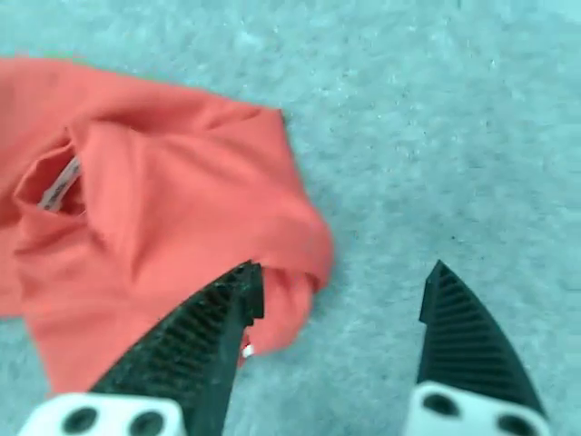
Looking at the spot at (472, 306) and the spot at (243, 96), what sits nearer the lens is the spot at (472, 306).
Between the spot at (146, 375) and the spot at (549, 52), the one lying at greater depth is the spot at (549, 52).
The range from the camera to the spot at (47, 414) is 2.8 inches.
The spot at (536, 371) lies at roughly 11.1 inches from the camera.
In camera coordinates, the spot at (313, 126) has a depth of 10.3 inches.
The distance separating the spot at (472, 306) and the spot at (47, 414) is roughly 3.7 inches.
